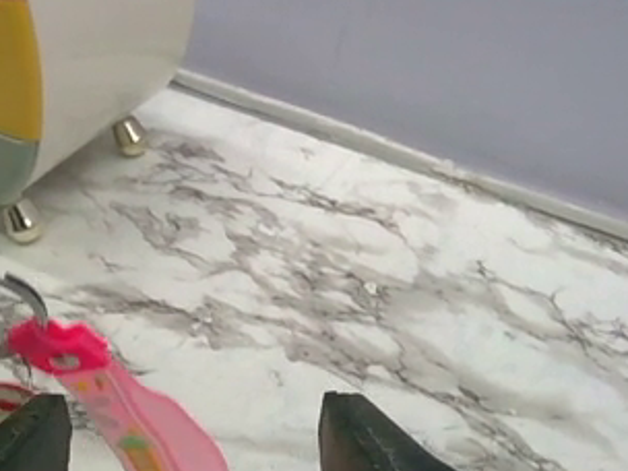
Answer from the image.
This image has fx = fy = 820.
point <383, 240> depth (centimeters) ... 57
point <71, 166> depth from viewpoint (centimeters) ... 60
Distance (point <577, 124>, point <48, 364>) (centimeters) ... 51
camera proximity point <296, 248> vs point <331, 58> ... point <296, 248>
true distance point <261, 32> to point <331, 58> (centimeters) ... 7
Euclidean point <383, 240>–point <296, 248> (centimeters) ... 6
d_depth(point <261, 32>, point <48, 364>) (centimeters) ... 50
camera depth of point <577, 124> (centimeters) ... 62
